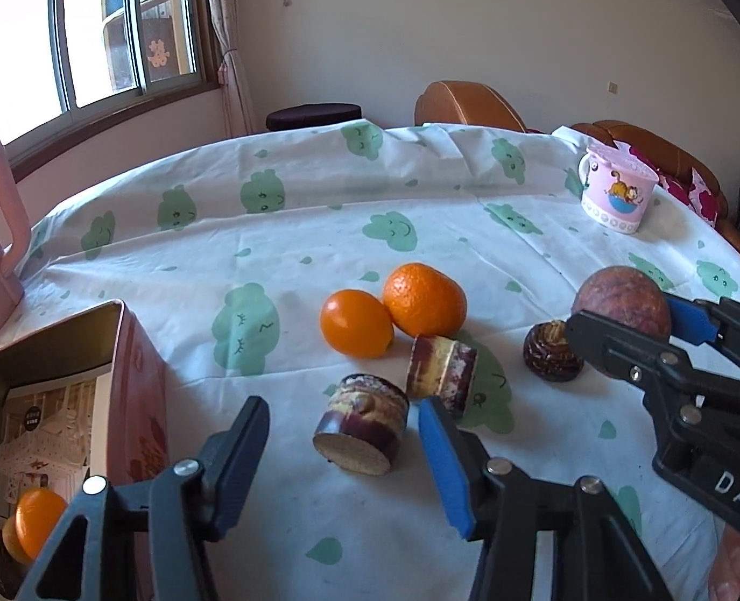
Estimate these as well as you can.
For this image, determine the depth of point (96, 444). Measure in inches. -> About 4.6 inches.
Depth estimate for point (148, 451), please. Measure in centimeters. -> About 10.4 centimeters.
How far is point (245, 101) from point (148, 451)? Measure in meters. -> About 2.321 meters.
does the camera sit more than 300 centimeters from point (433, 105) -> Nope.
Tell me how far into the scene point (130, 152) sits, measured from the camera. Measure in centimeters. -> About 108.0 centimeters.
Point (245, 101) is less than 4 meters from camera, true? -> Yep.
